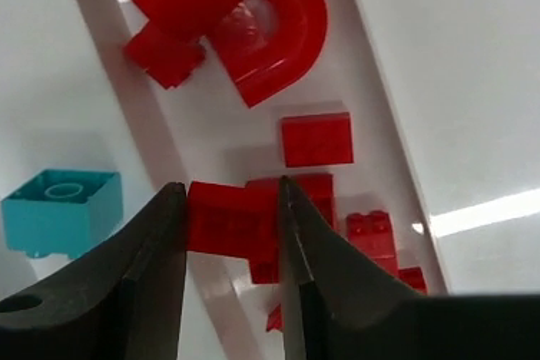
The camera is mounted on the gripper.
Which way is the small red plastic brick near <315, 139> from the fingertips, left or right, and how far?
right: 26 mm
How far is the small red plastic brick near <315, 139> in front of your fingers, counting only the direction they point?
roughly 36 mm
